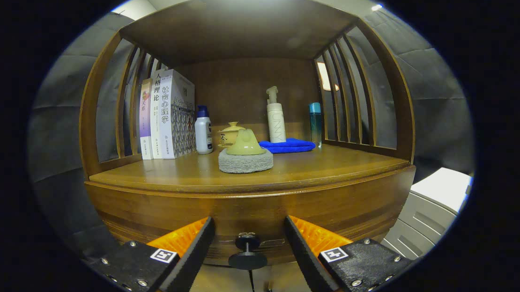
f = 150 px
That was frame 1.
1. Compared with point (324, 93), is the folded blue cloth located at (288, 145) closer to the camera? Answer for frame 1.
yes
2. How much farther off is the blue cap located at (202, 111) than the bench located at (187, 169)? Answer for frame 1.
160 millimeters
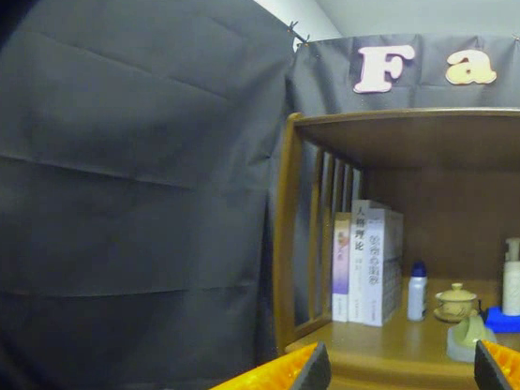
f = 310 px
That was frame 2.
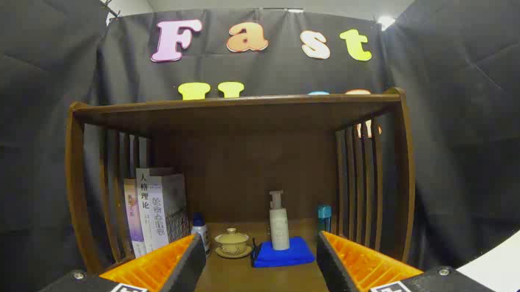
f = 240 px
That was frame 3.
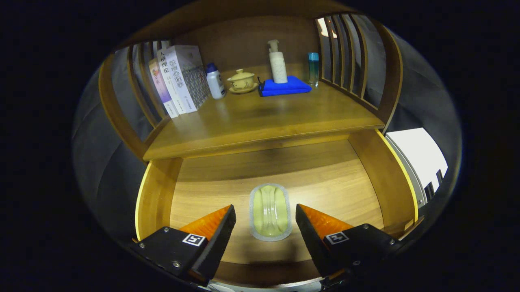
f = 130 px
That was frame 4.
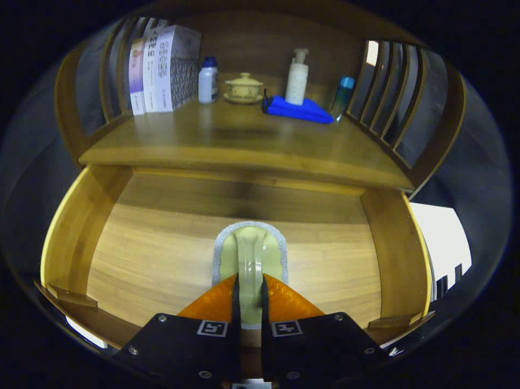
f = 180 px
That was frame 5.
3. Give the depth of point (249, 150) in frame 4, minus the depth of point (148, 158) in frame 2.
-592 millimeters
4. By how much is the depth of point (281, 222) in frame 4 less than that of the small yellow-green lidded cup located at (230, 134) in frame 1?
170 millimeters
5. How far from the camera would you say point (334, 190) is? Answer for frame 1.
139 millimeters
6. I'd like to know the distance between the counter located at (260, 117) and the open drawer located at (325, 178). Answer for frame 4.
201 millimeters
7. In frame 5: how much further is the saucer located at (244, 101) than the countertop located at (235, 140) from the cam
106 millimeters
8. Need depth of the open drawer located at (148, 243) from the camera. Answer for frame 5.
222 millimeters
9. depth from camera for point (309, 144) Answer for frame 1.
335 millimeters
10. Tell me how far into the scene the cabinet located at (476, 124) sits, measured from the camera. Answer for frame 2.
319 millimeters
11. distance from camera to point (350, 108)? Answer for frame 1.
338 millimeters
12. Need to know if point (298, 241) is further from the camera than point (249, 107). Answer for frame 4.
no
